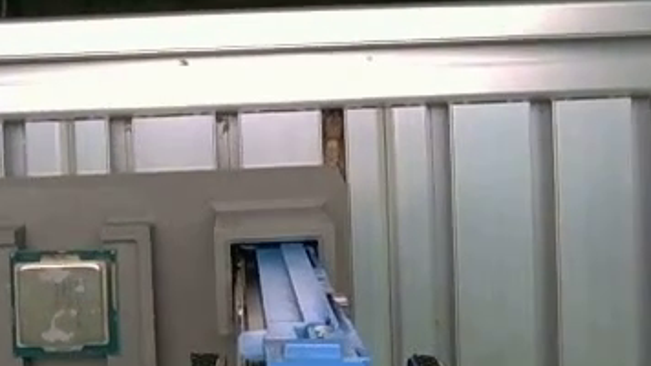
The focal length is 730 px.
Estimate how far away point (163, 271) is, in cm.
26.1
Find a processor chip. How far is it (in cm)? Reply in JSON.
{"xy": [64, 306], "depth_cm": 25.0}
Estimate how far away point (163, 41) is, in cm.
26.9
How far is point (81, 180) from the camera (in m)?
0.263
